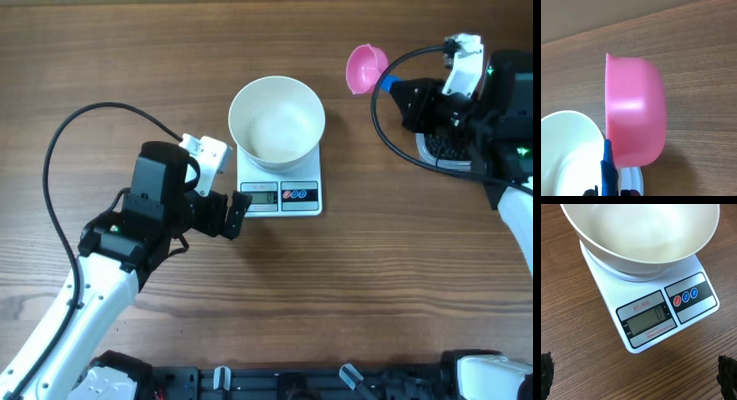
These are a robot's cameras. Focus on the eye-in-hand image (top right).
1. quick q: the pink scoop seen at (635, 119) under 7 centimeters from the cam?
no
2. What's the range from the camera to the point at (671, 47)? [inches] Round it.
It's roughly 17 inches from the lens.
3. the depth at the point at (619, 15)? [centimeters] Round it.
It's about 50 centimeters away.
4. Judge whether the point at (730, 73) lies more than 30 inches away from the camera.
no
